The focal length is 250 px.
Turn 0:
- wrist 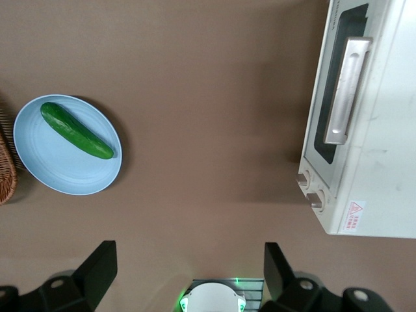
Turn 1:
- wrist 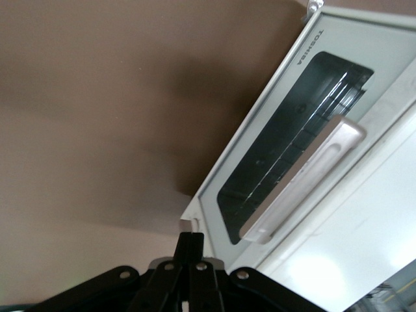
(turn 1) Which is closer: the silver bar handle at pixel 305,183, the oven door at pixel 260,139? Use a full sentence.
Between the silver bar handle at pixel 305,183 and the oven door at pixel 260,139, the one more in the foreground is the silver bar handle.

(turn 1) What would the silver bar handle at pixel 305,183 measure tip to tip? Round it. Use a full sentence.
The true length of the silver bar handle at pixel 305,183, not its pixel size, is 13 cm.

